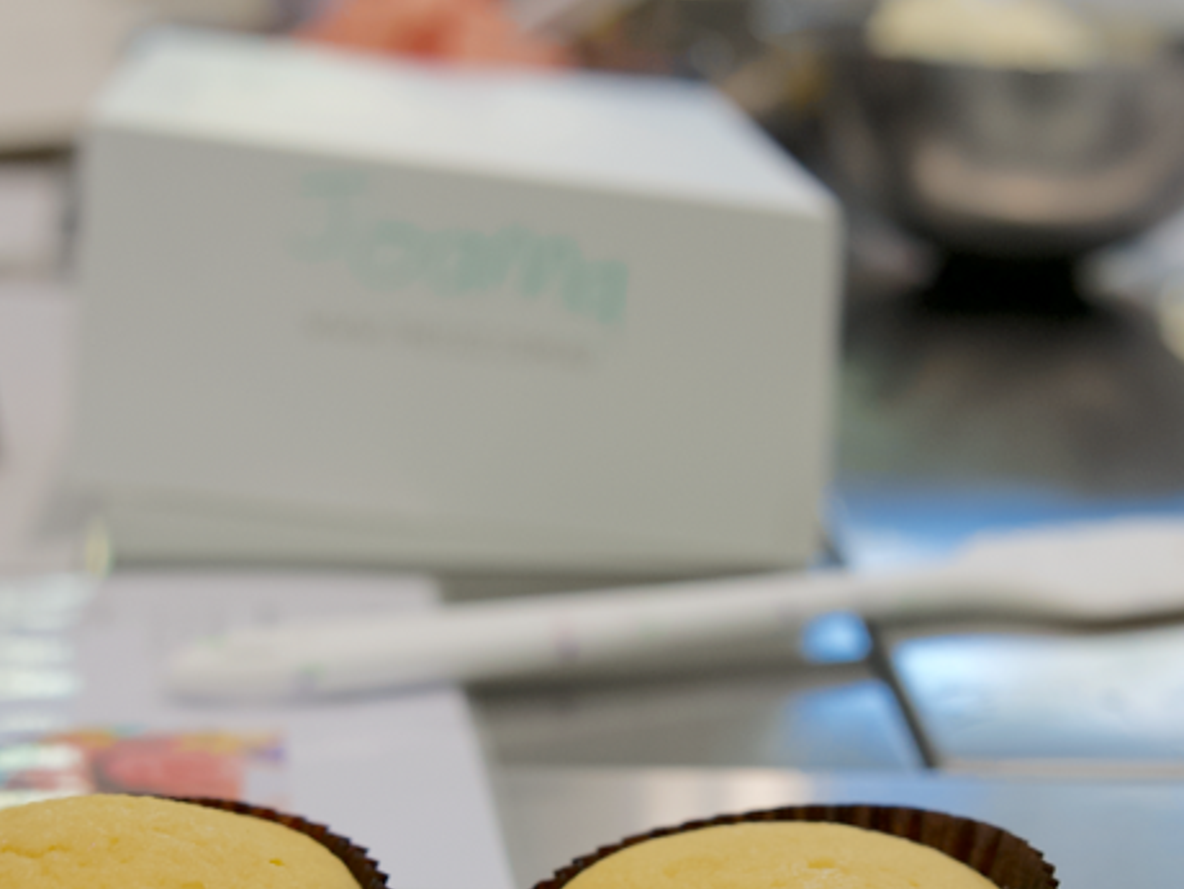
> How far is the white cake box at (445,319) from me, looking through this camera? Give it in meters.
0.669 m
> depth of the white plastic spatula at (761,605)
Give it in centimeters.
63.8 cm
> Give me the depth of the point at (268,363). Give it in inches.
26.4 in
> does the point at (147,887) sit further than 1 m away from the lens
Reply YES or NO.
NO
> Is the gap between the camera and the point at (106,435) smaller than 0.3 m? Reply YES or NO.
NO
